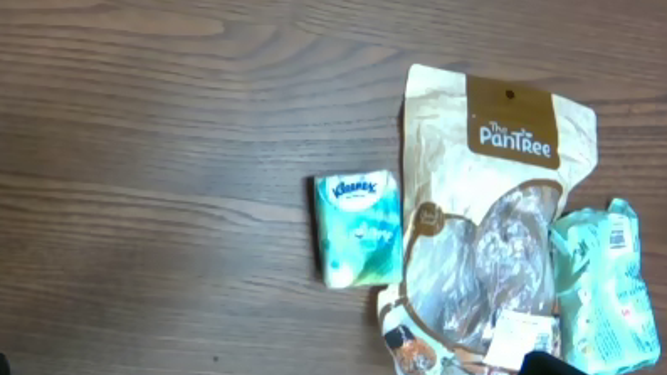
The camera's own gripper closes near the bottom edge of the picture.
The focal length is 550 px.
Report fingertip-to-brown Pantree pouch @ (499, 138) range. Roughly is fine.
340 mm

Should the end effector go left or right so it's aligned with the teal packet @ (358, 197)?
right

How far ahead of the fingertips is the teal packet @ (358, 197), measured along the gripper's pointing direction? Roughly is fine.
247 mm

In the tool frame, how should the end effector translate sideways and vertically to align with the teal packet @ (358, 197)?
68 mm to the right, then 96 mm down

